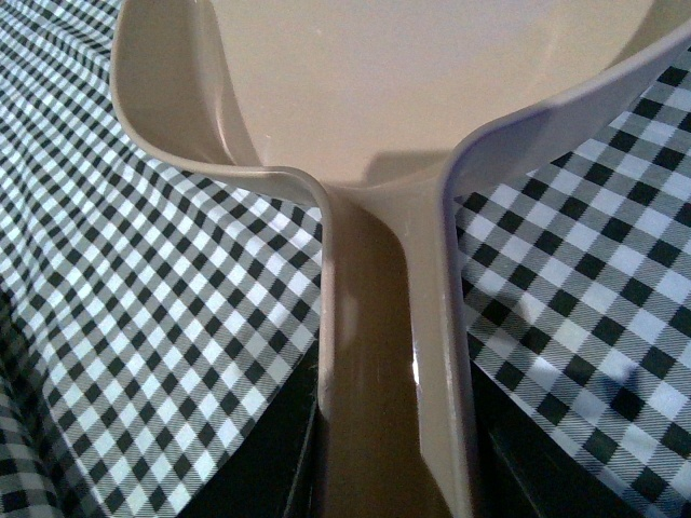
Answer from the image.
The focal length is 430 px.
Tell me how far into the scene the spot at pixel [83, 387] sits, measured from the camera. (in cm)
26.9 cm

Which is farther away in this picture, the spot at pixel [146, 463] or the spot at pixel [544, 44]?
The spot at pixel [146, 463]

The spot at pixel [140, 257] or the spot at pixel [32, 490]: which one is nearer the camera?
The spot at pixel [32, 490]

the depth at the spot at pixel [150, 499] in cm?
22.8 cm

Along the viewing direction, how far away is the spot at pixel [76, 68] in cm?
42.1 cm

